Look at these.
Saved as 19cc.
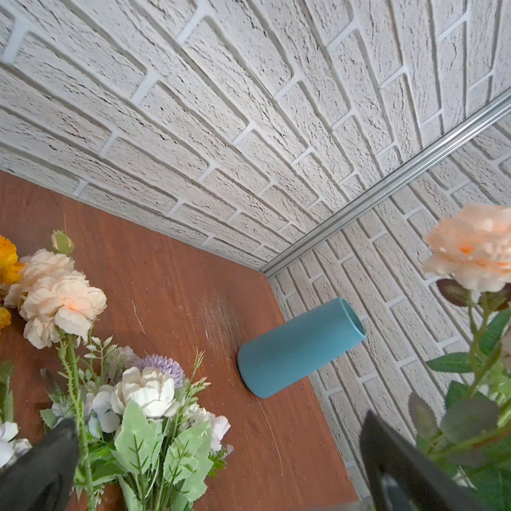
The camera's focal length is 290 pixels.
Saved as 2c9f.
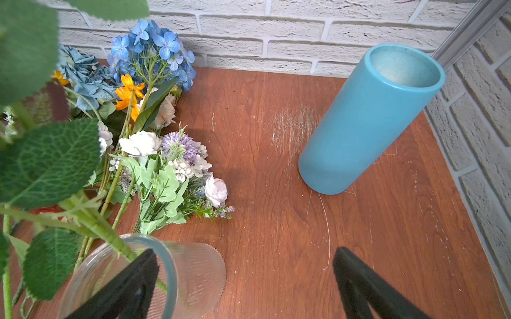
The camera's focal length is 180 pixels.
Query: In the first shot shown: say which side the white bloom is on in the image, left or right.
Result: Left.
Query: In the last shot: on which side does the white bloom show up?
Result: Left.
